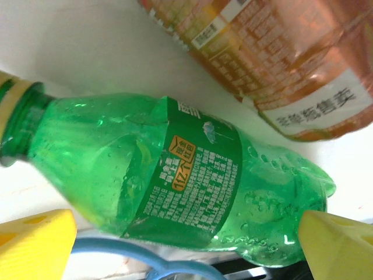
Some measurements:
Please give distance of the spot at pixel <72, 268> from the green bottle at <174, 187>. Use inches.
5.4 inches
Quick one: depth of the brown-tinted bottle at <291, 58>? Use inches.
2.4 inches
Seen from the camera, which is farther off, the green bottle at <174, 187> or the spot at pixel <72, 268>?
the spot at pixel <72, 268>
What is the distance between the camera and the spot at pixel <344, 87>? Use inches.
2.4 inches
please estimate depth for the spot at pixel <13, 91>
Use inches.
2.8 inches
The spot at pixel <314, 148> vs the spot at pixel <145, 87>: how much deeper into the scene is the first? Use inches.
1.5 inches
